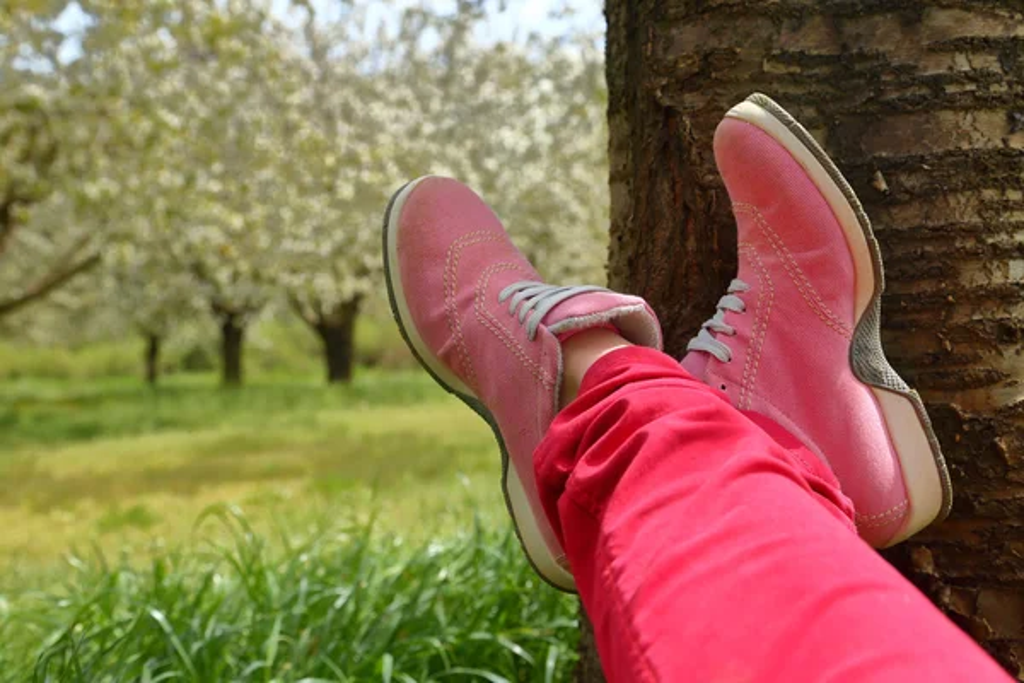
What's the biggest dimension of the pink shoe seen at (816, 326) (mm)? Roughly is fine. Tell me briefly.
=> Probably 258 millimetres.
Along whichever side is longest, how long is the shoe sole seen at (867, 320) (mm)? Roughly is fine. Tell me briefly.
=> Roughly 254 millimetres.
